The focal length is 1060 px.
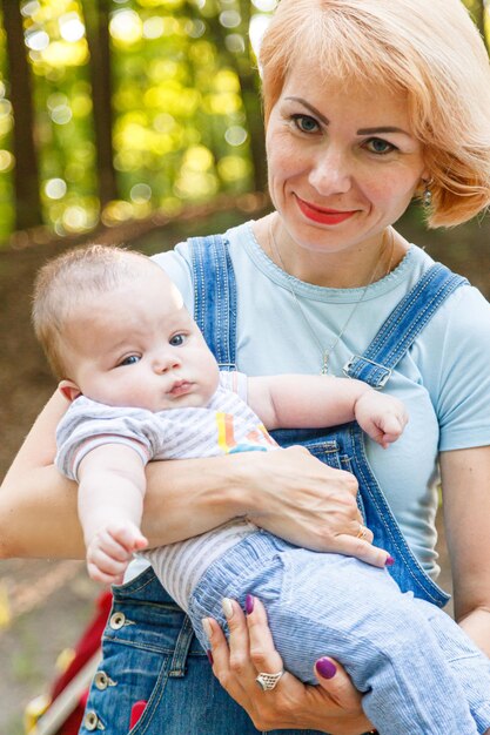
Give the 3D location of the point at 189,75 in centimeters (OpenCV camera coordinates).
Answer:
(-74, -392, 1427)

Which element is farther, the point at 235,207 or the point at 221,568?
the point at 235,207

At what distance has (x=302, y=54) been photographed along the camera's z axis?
2.27 meters

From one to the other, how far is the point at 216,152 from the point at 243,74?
3.29 metres

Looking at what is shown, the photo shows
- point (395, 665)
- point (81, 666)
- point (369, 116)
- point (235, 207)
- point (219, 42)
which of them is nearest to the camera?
point (395, 665)

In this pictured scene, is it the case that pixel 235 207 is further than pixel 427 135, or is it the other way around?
pixel 235 207

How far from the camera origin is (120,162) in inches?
635

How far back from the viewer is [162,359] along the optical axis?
2.11 meters

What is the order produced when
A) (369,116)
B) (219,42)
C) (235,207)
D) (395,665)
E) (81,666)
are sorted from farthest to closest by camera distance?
1. (219,42)
2. (235,207)
3. (81,666)
4. (369,116)
5. (395,665)

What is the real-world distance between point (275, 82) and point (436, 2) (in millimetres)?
388

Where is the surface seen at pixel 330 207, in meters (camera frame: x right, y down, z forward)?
(0.19, -0.35, 2.29)

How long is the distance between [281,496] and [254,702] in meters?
0.40

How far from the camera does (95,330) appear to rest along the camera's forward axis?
2109mm

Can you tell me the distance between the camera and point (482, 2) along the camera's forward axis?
9922mm

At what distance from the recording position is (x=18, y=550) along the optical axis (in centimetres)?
229

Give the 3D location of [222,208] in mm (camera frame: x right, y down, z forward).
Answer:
(-210, -1500, 10023)

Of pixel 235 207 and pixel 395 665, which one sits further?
pixel 235 207

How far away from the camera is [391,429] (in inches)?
86.0

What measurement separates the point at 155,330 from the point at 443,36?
0.88 m

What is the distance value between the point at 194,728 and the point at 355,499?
581mm

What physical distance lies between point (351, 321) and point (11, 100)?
882cm

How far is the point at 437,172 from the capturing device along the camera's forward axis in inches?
95.4

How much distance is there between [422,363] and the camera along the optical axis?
2369 mm
